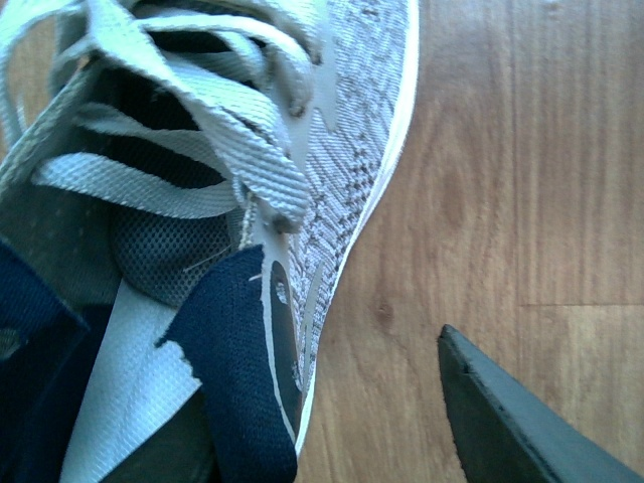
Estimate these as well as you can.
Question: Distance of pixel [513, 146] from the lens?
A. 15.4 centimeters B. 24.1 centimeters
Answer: A

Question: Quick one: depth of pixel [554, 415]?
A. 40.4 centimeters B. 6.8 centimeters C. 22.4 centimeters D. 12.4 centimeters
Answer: B

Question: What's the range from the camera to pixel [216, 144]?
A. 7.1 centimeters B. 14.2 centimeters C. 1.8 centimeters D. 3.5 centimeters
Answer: A

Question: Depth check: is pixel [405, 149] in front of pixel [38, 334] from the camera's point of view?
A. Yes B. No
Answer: B

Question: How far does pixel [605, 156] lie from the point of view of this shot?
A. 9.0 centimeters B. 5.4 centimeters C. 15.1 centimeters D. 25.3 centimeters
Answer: C

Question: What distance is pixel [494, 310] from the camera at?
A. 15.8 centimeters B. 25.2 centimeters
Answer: A

